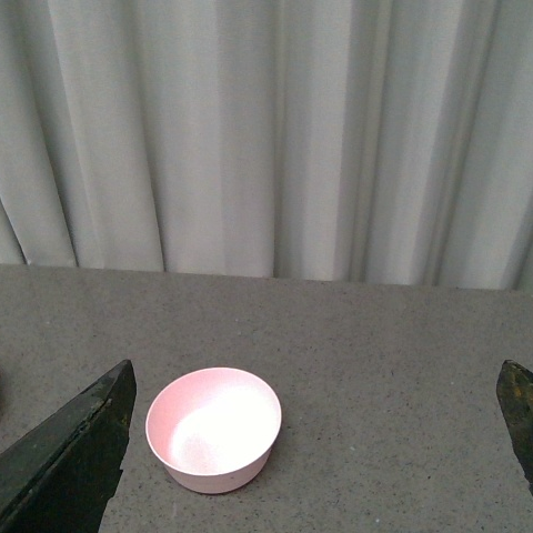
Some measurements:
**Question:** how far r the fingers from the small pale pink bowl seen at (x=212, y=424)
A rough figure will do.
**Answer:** 38 cm

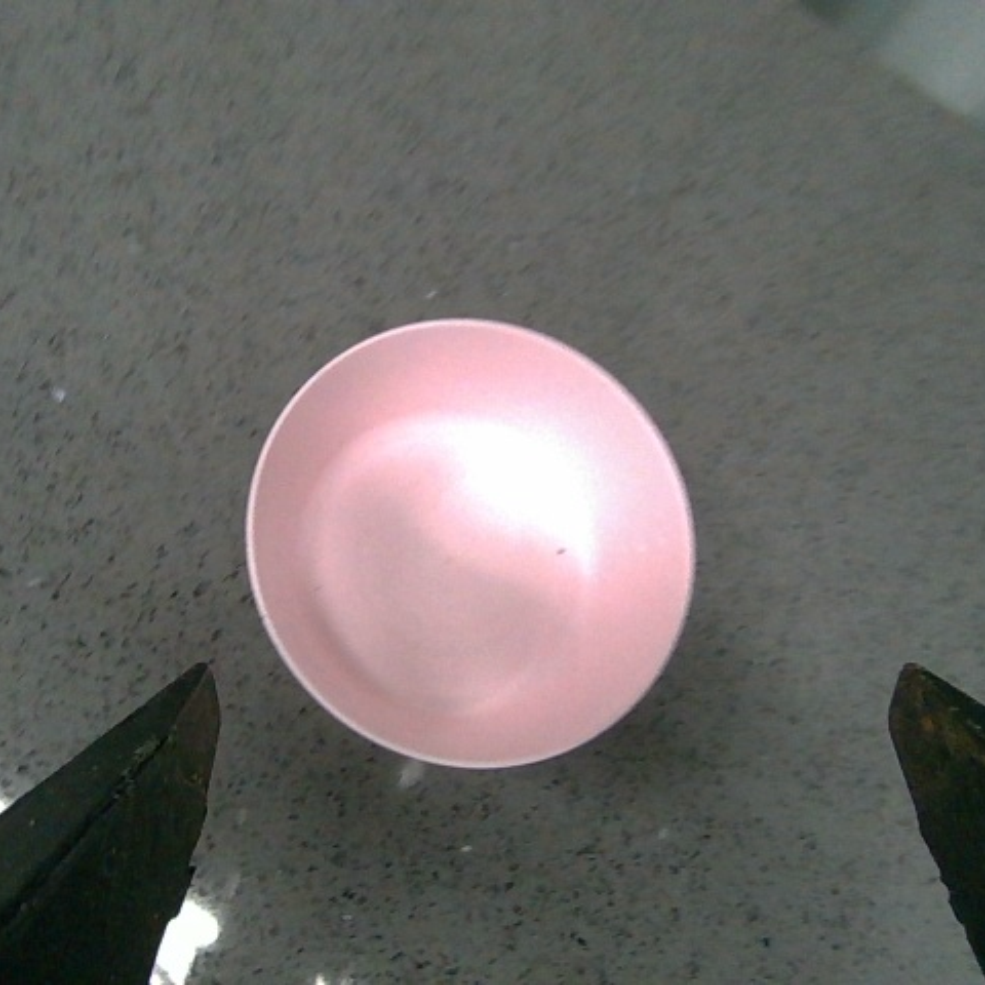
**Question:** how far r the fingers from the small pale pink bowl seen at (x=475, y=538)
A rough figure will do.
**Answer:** 16 cm

